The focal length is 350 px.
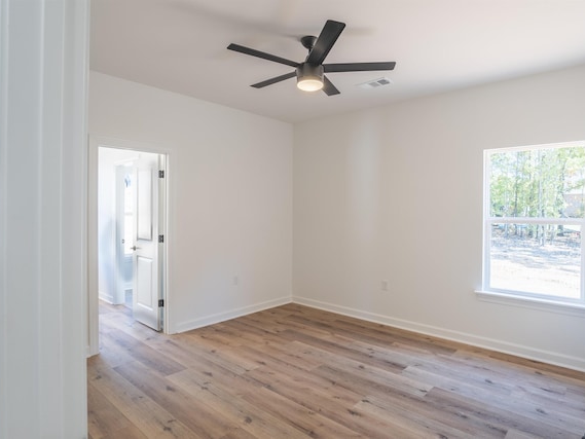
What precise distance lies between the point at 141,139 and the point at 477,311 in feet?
13.2

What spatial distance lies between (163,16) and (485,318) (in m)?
3.96

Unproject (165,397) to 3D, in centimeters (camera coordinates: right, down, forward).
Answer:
(-97, 136, 273)

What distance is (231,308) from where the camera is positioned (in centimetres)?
471

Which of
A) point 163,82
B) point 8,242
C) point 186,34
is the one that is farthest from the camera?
point 163,82

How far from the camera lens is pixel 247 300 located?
4.92 meters

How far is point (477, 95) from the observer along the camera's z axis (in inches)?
144

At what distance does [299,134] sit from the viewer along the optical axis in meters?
5.39

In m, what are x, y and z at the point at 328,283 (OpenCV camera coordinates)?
(0.52, 0.91, 5.04)

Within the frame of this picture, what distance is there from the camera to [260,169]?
508 cm

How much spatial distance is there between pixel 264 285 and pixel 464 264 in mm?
2684

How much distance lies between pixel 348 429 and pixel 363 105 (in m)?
3.54

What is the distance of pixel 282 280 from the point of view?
5402mm

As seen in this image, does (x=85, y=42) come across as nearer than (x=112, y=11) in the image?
Yes

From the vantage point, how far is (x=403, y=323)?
4249 mm

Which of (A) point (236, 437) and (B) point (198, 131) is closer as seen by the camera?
(A) point (236, 437)

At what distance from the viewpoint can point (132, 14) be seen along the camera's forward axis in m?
2.45

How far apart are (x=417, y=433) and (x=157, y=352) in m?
2.53

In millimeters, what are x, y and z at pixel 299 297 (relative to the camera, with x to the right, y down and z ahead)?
(116, 1197, 5429)

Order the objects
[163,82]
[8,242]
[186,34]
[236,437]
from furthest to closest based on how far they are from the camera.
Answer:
[163,82] > [186,34] > [236,437] > [8,242]

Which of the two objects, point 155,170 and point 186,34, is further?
point 155,170

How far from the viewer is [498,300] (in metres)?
3.56

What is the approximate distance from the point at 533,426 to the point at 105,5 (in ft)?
13.0
